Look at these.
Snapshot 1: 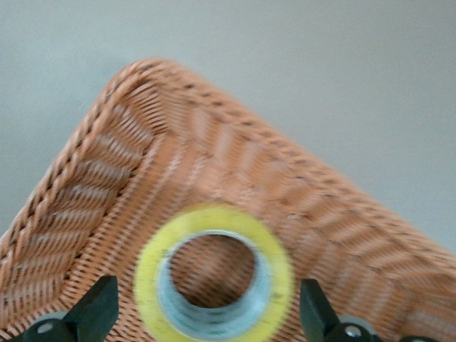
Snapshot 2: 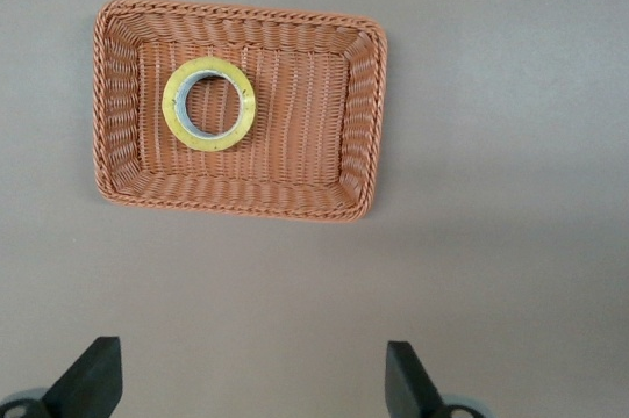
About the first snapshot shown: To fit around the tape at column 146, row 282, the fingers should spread 11.1 centimeters.
